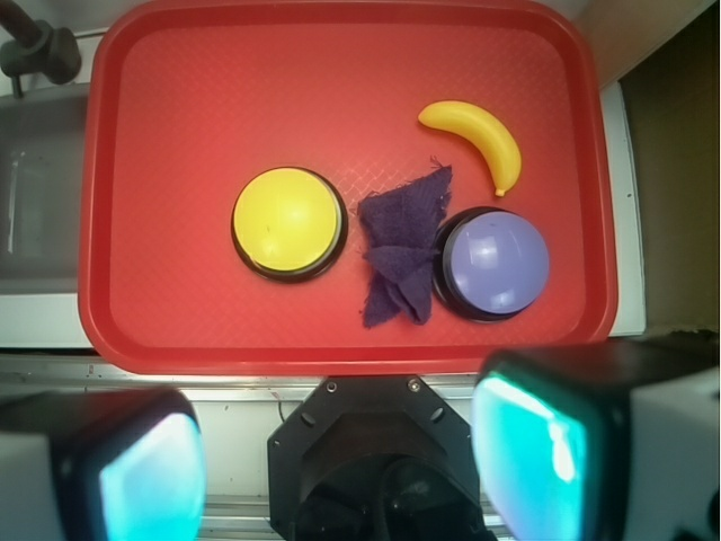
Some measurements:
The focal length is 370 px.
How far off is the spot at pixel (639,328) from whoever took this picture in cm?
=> 29.8 cm
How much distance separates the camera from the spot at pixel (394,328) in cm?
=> 28.5 cm
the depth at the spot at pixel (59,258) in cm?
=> 28.5 cm
